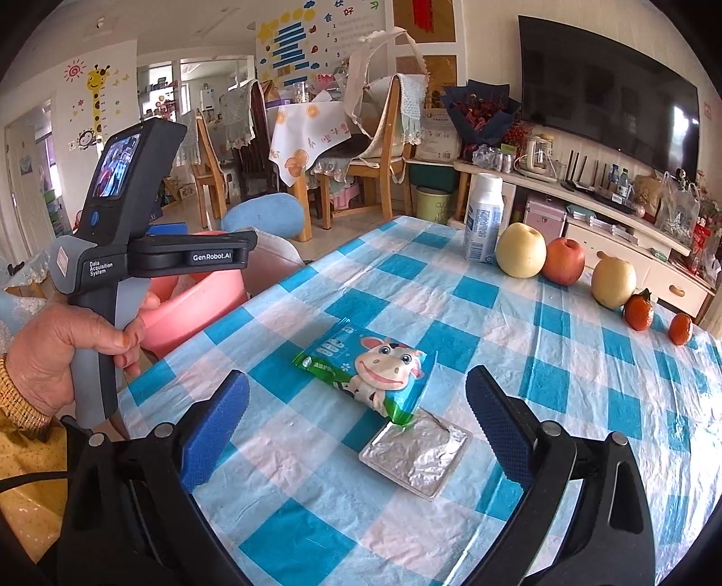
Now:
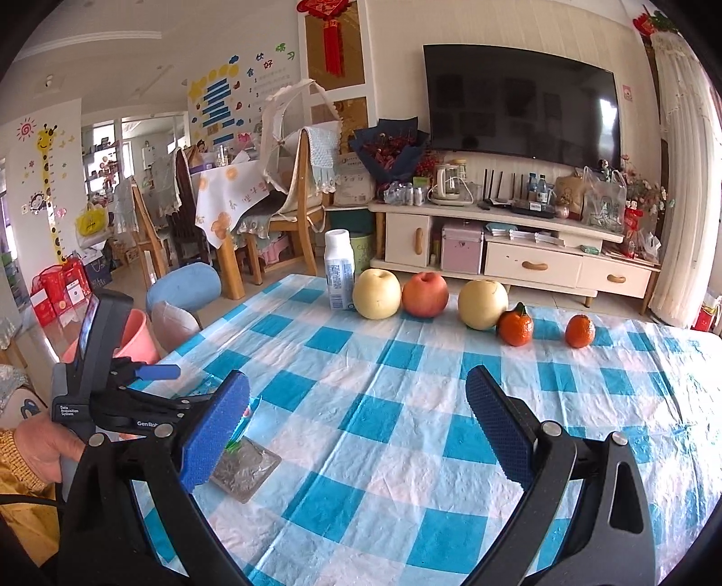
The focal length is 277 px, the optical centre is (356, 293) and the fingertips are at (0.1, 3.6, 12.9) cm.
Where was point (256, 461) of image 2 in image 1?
[441, 440]
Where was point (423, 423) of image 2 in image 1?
[589, 394]
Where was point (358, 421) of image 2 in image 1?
[535, 388]
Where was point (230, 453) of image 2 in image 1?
[402, 431]
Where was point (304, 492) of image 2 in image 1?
[498, 475]
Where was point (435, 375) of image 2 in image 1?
[586, 345]
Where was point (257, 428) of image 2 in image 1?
[427, 393]
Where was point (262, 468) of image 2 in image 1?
[451, 449]
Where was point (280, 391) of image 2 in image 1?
[440, 346]
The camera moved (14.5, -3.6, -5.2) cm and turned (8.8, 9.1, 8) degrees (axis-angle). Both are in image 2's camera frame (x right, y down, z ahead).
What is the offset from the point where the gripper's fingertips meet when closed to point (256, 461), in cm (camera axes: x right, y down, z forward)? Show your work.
Match in image 1: (441, 440)
Lens distortion: too large to triangulate
Depth: about 21.4 cm
Right of the camera: about -9.5 cm
Down from the camera: about 15.9 cm
From the fingertips = (right, down, depth) - fingertips = (-9.5, 15.9, 21.4) - (0.1, 3.6, 12.9) = (-9.6, 12.3, 8.5) cm
Would the fingertips close on that exact spot? no
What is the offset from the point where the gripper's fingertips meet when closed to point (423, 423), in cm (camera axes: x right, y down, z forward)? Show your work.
Match in image 1: (589, 394)
Lens distortion: too large to triangulate
Depth: about 26.1 cm
Right of the camera: about 6.9 cm
Down from the camera: about 13.6 cm
From the fingertips = (right, down, depth) - fingertips = (6.9, 13.6, 26.1) - (0.1, 3.6, 12.9) = (6.8, 10.0, 13.2) cm
Would the fingertips close on that exact spot? no
